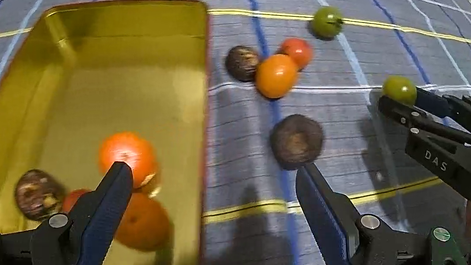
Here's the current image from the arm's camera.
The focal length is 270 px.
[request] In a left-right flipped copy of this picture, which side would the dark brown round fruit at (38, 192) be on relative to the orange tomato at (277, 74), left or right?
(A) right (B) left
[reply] A
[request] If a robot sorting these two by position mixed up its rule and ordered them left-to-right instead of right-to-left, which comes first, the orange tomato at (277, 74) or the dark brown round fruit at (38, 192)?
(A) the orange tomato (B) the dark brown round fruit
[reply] B
